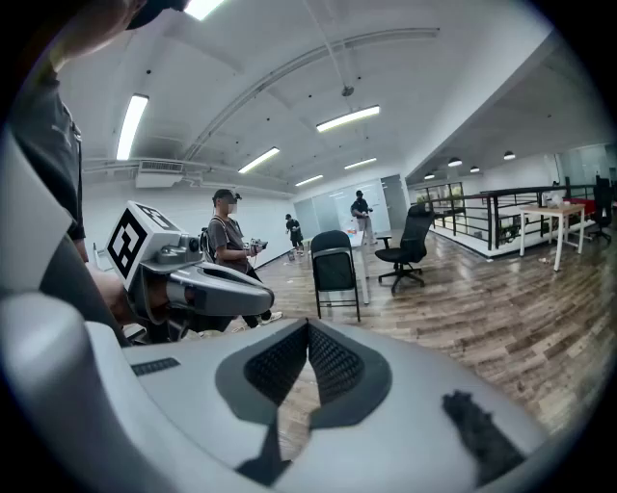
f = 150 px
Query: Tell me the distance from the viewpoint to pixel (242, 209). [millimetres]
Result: I'd estimate 4428 millimetres.
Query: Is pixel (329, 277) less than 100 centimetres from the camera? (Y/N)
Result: N
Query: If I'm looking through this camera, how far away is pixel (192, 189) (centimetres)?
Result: Estimated at 344.2 centimetres.
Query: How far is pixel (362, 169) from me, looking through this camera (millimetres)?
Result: About 4696 millimetres.
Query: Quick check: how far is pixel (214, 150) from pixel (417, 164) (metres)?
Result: 5.527 metres
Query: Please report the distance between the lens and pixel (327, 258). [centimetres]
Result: Pixel (327, 258) sits about 140.5 centimetres away.
